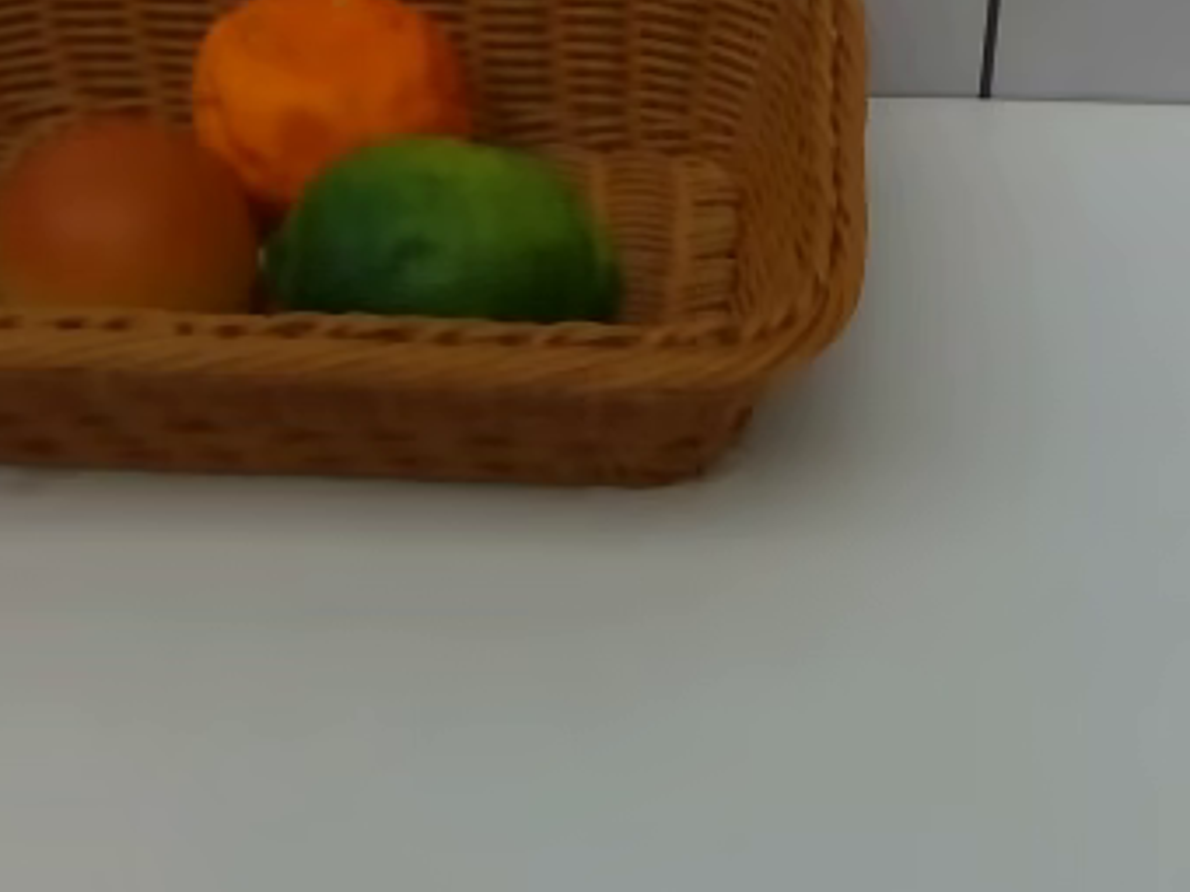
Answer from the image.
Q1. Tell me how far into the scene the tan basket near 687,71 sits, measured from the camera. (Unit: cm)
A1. 63.5 centimeters

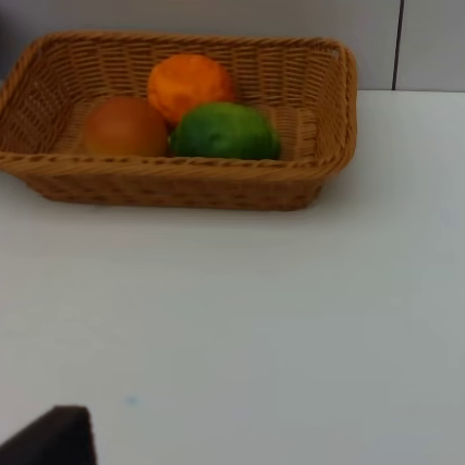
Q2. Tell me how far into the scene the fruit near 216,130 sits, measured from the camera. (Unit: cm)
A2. 51.6 centimeters

